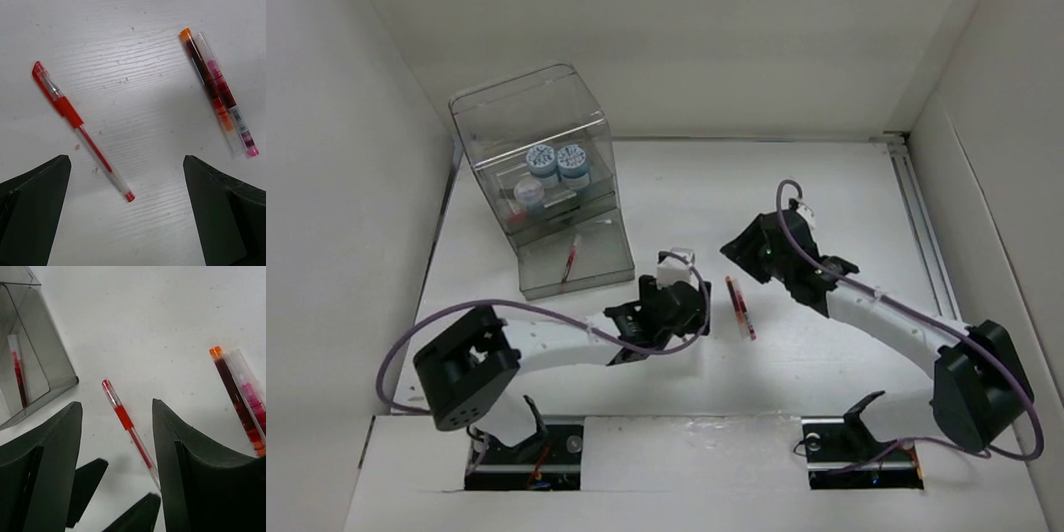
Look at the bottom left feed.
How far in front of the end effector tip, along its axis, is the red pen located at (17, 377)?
8.2 in.
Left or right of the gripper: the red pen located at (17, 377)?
Left.
